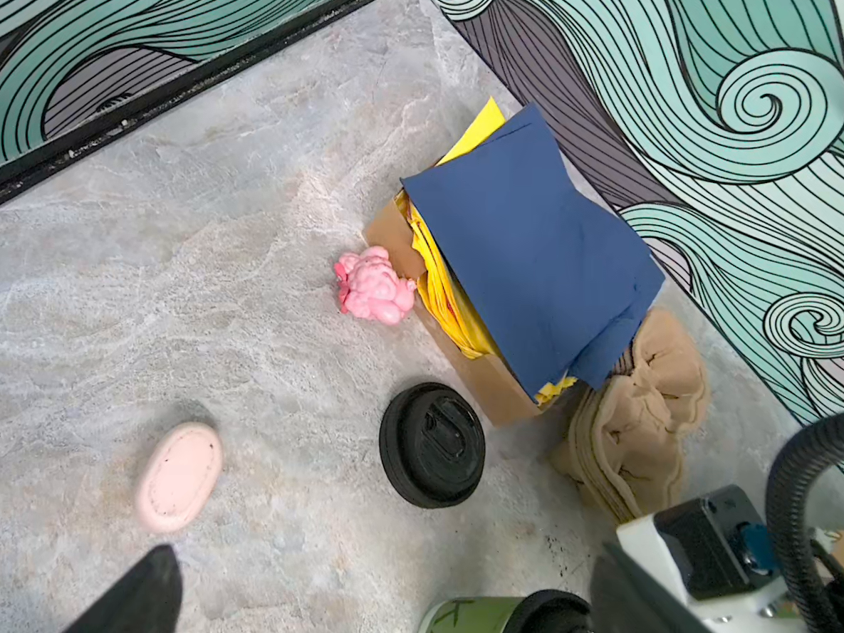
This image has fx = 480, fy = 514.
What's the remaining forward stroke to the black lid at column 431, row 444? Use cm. The forward offset of the black lid at column 431, row 444 from the gripper's fingertips along the approach axis is 21.1 centimetres.
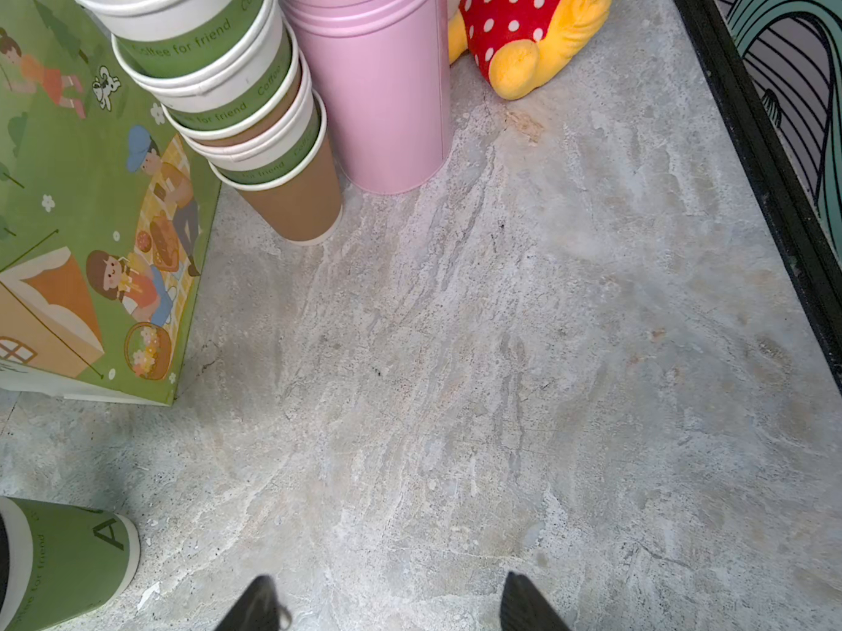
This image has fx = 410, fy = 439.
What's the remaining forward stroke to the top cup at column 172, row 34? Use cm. The forward offset of the top cup at column 172, row 34 from the gripper's fingertips along the approach axis is 16.2 centimetres.
